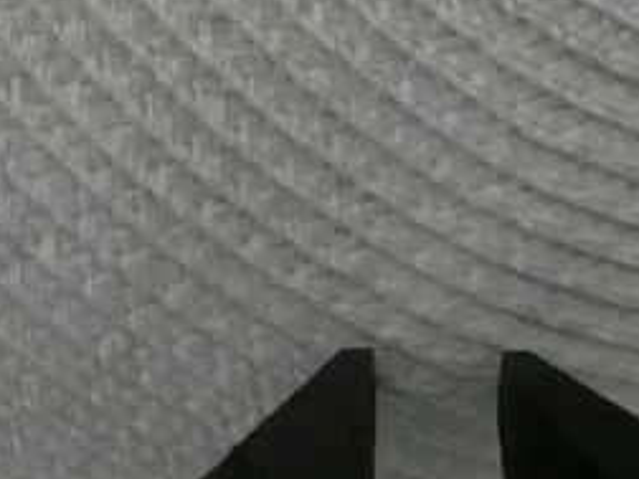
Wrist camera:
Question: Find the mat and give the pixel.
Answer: (381, 79)

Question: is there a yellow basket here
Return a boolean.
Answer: False

